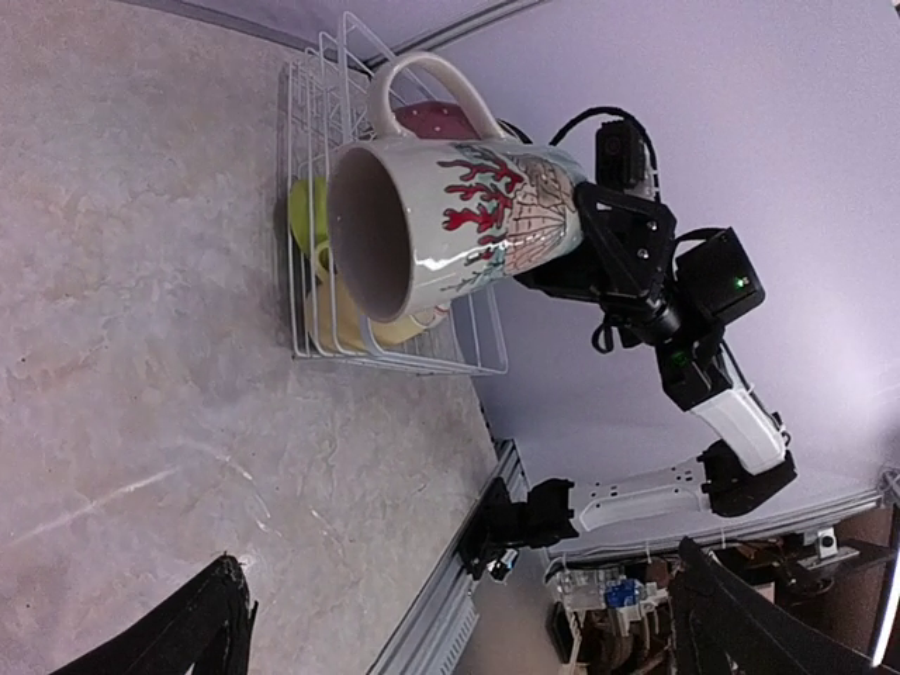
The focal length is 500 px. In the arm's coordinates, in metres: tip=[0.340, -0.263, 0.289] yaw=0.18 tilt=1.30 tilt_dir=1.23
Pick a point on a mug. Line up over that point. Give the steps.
Mug: at (432, 218)
Spot straight below the gripper: (52, 548)
Error right in the image: about 0.038 m
Error up in the image: about 0.149 m
Image right, in the arm's axes = (cos(yaw), sin(yaw)) = (cos(0.18), sin(0.18)) = (0.984, 0.179)
Image up, in the arm's axes = (-sin(yaw), cos(yaw)) = (-0.179, 0.984)
Move = error right * image right + error up * image up = 0.038 * (0.984, 0.179) + 0.149 * (-0.179, 0.984) = (0.011, 0.153) m
Target = tip + move = (0.340, -0.263) + (0.011, 0.153) = (0.351, -0.110) m
Distance to move = sqrt(0.011^2 + 0.153^2) = 0.153 m
Already lined up (within 0.02 m)? 0.153 >= 0.02, so no
